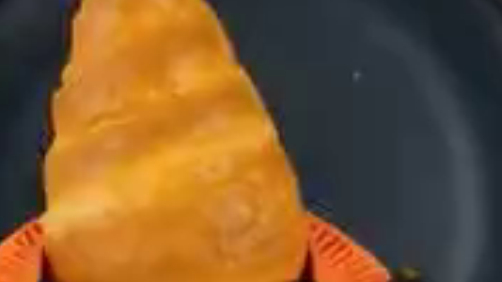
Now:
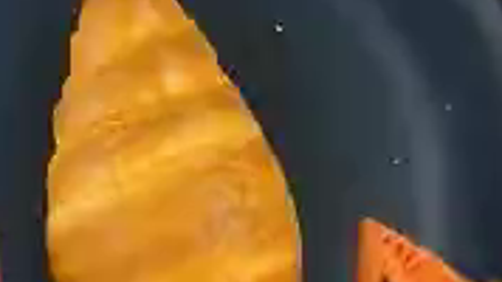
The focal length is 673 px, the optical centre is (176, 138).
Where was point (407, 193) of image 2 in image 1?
[451, 209]
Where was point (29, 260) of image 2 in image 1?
hidden
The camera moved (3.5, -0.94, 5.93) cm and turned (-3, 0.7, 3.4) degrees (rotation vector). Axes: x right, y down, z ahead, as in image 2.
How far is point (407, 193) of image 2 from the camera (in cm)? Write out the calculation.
Match in image 1: (451, 209)
Lens distortion: small
Corrected for the turn = (451, 209) rotated by (3, -0.7, -3.4) degrees = (443, 157)
Parallax in x = 443 − 407 = 36 px
Pixels from centre = 443 − 176 = 267 px
Depth = (focal length × move right − pixels from centre × move ahead) / parallax = (673 × 3.5 − 267 × 5.93) / 36 = (2355.5 − 1583.31) / 36 = 772.19 / 36 = 21.4 cm
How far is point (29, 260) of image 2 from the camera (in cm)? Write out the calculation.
Match in image 1: hidden, so can't triangulate
Estimated depth ≈ 21.0 cm
